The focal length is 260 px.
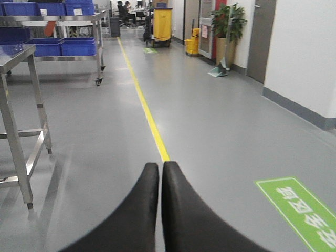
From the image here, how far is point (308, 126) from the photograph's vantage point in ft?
7.917

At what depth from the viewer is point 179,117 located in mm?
2586

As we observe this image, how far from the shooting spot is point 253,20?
377.2cm

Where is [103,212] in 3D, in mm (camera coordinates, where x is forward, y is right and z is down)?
(1394, -315, 522)

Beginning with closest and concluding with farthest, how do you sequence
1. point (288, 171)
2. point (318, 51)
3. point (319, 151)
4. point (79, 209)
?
point (79, 209) < point (288, 171) < point (319, 151) < point (318, 51)

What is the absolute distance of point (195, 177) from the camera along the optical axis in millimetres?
1664

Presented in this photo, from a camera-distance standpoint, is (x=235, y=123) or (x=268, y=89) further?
(x=268, y=89)

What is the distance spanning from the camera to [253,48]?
12.484 feet

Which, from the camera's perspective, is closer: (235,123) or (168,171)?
(168,171)

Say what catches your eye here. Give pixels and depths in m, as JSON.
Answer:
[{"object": "white wall", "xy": [304, 58], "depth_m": 2.517}]

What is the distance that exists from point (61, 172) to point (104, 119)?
2.782ft

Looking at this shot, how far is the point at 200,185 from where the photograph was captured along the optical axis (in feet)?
5.254

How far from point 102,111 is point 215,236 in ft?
8.895

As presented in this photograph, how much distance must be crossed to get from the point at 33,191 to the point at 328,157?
202.2cm

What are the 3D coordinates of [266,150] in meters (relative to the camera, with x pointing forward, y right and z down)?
(2.015, 0.802, 0.273)

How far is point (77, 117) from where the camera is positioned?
256.1cm

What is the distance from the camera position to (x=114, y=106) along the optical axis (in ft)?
9.291

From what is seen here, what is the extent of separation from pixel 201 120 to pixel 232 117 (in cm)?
33.0
